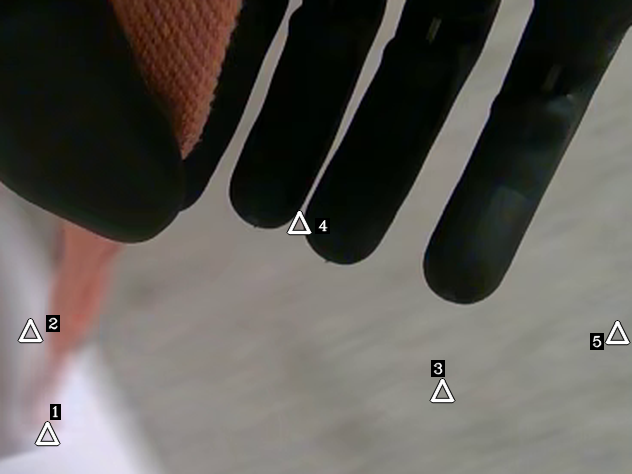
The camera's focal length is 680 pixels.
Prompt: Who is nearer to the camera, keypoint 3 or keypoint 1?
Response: keypoint 1

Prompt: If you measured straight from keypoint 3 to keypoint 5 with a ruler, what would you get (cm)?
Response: about 13.1cm

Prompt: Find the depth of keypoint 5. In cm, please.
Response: about 50.3cm

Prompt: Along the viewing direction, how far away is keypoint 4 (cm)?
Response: about 53.9cm

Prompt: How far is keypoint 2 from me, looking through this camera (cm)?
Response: about 49.6cm

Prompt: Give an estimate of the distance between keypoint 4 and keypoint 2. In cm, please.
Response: about 22.4cm

